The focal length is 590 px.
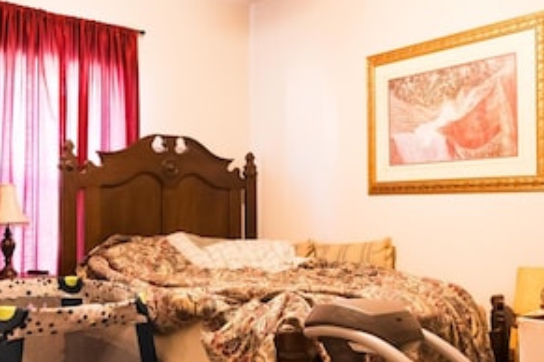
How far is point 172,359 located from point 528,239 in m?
1.92

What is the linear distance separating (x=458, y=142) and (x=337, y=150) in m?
0.87

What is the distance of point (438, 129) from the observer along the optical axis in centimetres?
352

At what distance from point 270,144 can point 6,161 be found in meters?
1.95

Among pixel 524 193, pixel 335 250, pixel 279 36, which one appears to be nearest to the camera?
pixel 524 193

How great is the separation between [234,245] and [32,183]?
1285 mm

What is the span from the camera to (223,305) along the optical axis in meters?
2.25

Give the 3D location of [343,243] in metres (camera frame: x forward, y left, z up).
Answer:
(3.92, -0.46, -0.42)

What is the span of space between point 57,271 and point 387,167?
7.01ft

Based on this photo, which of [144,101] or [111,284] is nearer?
[111,284]

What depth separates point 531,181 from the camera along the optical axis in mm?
3129

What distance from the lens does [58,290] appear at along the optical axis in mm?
2825

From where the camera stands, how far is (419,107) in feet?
11.8

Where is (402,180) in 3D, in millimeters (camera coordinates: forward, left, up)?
(3679, -782, -5)

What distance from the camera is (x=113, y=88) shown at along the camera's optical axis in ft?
12.5

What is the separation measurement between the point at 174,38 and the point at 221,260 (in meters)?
1.75

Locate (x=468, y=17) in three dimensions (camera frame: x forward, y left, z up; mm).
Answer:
(3432, -1062, 886)

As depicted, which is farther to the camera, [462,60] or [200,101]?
[200,101]

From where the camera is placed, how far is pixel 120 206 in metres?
3.62

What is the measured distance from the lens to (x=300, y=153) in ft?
14.2

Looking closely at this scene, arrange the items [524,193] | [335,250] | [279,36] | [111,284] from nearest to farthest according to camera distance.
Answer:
[111,284], [524,193], [335,250], [279,36]

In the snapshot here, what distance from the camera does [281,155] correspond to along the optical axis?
444cm

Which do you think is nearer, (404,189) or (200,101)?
(404,189)
